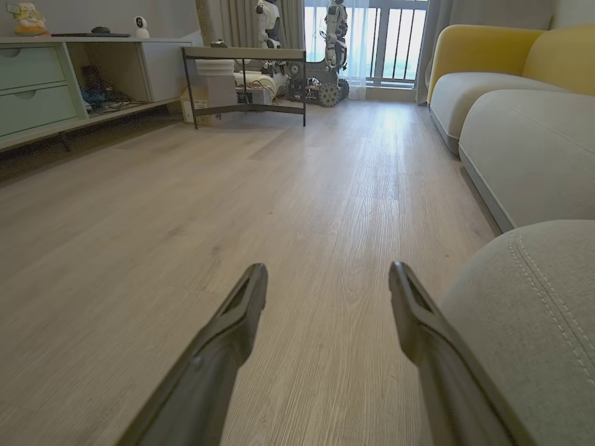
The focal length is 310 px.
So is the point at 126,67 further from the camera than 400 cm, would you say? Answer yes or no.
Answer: no
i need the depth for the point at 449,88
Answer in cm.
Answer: ~172.8 cm
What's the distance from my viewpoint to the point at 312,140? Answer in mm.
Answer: ~1828 mm
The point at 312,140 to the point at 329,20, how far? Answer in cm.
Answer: ~165.5 cm
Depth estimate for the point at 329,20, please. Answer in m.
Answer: ~2.754 m
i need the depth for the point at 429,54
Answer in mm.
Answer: ~2948 mm
